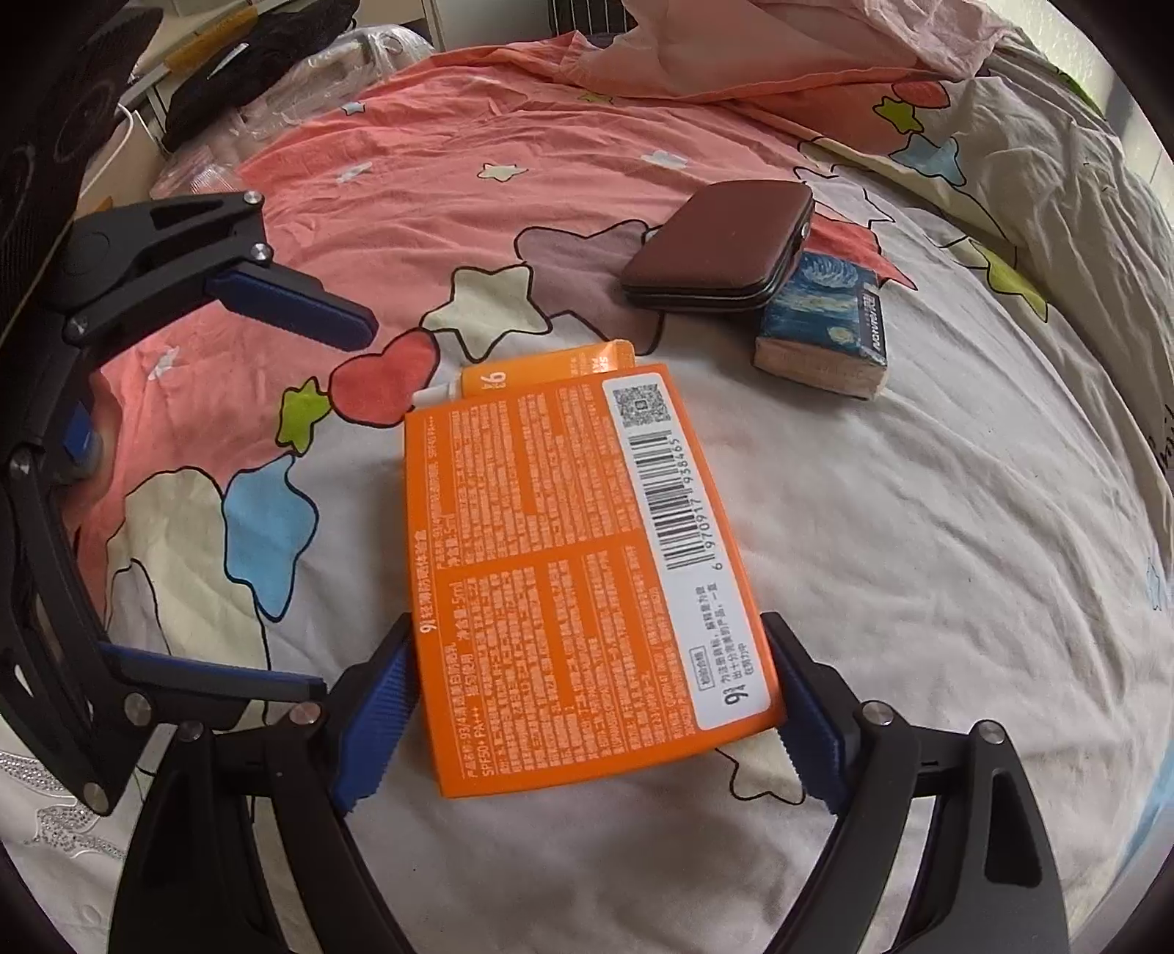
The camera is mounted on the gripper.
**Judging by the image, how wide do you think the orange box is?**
From the image, the width of the orange box is estimated at 2.9 in.

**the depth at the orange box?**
Along the camera's viewing axis, the orange box is 3.7 in out.

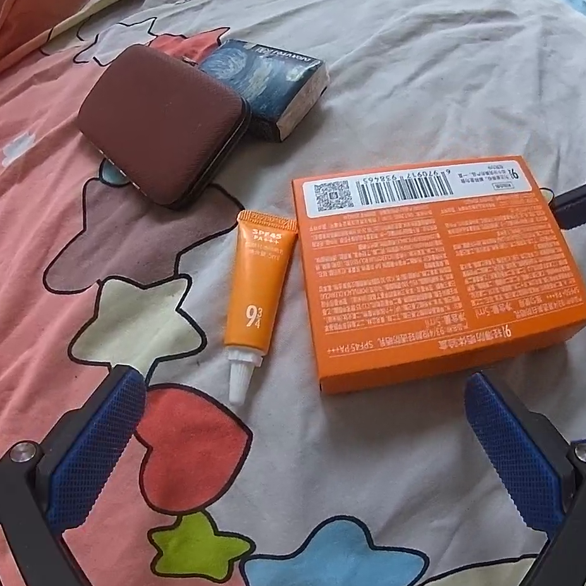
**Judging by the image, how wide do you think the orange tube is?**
From the image, the width of the orange tube is estimated at 0.7 in.

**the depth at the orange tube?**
Along the camera's viewing axis, the orange tube is 5.3 in out.

